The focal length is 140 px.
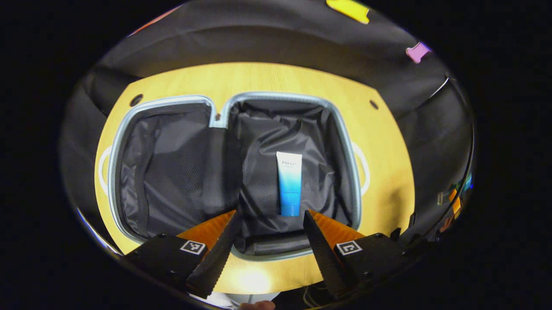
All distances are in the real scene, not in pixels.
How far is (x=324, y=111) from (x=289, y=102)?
0.080 m

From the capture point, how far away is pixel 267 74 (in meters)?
0.342

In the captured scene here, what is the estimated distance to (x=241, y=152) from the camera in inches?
9.23

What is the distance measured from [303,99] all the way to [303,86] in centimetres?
16.0

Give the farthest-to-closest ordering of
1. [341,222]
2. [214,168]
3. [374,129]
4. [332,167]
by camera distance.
1. [374,129]
2. [332,167]
3. [341,222]
4. [214,168]

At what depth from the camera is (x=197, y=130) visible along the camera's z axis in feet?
0.639

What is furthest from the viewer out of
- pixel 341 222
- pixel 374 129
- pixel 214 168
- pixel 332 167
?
pixel 374 129

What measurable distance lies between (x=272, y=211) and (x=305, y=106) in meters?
0.234

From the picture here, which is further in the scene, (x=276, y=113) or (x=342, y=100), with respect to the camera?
(x=342, y=100)

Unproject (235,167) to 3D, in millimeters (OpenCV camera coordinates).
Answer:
(-61, 21, 199)

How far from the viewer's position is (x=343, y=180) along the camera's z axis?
224 millimetres

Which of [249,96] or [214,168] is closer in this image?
[214,168]

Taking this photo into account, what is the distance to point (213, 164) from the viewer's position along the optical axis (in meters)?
0.168

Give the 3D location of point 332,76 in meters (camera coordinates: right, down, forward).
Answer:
(0.212, -0.341, 0.410)

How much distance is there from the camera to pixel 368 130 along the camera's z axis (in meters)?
0.361

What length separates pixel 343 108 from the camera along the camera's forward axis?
1.192 feet

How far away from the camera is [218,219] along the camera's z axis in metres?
0.119

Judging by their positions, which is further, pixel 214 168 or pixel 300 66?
pixel 300 66

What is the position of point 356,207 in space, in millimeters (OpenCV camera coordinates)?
(141, 105, 195)

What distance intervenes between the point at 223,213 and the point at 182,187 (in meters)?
0.077

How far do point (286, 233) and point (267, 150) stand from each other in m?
0.169

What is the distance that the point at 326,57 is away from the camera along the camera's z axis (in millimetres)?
332

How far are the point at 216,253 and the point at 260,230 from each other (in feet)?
0.461
